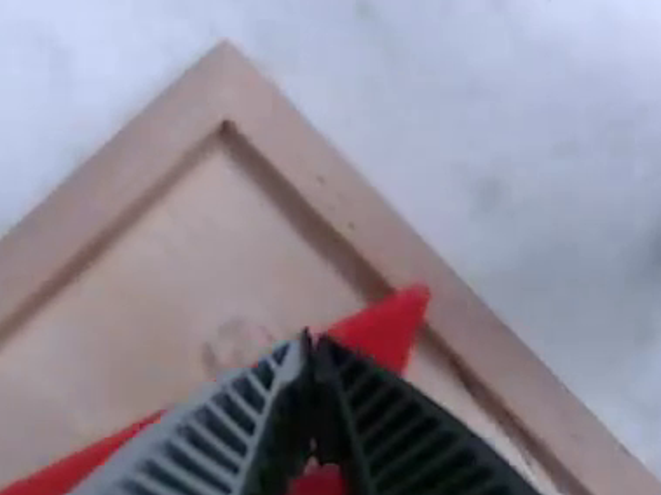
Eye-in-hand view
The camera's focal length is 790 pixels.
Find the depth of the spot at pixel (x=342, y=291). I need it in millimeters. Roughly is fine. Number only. 126
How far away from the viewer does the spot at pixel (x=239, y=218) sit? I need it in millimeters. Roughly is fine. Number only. 124
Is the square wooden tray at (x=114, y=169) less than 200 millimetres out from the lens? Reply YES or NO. YES.
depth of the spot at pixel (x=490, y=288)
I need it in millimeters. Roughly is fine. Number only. 132
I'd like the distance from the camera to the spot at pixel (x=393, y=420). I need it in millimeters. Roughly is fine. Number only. 104
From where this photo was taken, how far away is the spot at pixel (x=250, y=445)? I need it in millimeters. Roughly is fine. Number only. 100
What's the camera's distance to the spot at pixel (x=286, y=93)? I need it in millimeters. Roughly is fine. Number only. 129
